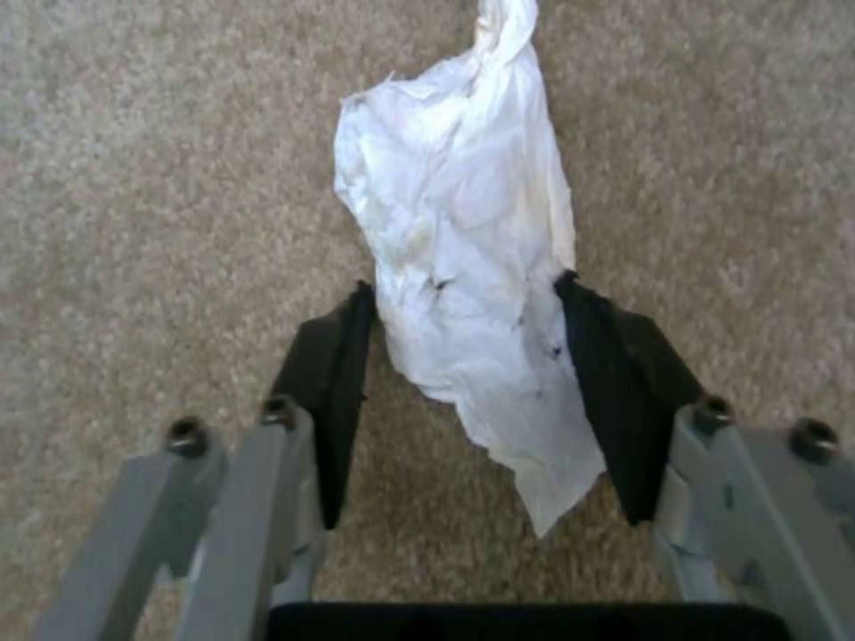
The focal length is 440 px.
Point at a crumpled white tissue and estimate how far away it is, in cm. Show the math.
Location: (464, 257)
Opposite edges: (374, 292), (575, 256)
Size in the image = √((575 − 374)² + (292 − 256)²) = 204 px
Real size ≈ 5.7 cm
Distance = focal length × real size ÷ size in the image = 440 × 5.7 ÷ 204 = 12.3 cm
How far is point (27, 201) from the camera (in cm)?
14.8
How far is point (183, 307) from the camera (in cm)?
13.4
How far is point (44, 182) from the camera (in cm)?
15.0
